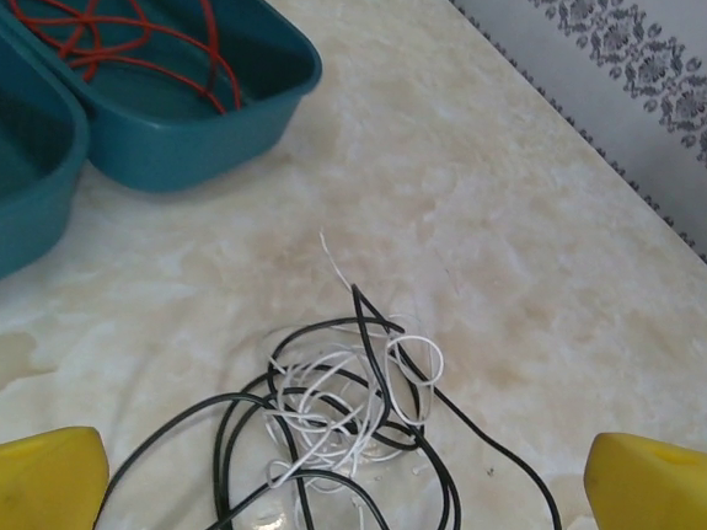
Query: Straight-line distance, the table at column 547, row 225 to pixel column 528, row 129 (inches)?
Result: about 5.6 inches
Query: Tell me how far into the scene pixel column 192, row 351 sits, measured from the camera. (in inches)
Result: about 9.6 inches
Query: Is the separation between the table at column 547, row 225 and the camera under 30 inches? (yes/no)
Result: yes
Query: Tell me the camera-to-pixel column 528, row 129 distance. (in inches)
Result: about 20.6 inches
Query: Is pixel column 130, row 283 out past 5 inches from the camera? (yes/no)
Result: yes
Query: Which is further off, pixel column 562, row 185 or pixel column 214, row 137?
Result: pixel column 562, row 185
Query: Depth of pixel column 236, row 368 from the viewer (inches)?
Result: about 9.7 inches
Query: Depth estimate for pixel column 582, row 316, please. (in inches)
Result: about 14.9 inches
